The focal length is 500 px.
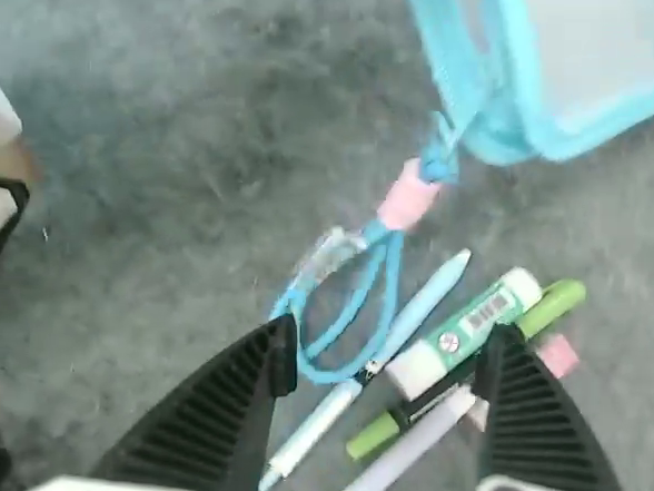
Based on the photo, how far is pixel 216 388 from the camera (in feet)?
0.34

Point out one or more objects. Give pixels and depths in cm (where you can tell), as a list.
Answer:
- stationery (416, 372): 22.2 cm
- turquoise cord (385, 237)
- pink bead (405, 199)
- glue stick (463, 331): 22.5 cm

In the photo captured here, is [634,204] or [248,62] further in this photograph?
[634,204]

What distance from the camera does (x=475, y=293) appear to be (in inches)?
9.62

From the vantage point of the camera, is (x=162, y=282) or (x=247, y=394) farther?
(x=162, y=282)

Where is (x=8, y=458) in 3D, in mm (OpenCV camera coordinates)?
(-132, 88, 210)

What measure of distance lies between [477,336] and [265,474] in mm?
115

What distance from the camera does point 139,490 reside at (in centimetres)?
7.4

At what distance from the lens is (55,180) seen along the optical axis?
0.21 meters

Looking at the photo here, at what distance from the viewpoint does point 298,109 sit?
23.1 cm

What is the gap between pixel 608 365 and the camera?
25.6 centimetres

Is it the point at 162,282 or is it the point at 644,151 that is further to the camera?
the point at 644,151

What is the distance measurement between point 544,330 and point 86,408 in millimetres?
217

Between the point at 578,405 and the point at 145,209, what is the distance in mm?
232

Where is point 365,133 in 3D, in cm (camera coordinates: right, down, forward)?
(1.8, -5.3, 23.6)

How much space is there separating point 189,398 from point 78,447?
153 millimetres

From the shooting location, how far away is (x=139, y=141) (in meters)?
0.22

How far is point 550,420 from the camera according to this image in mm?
92
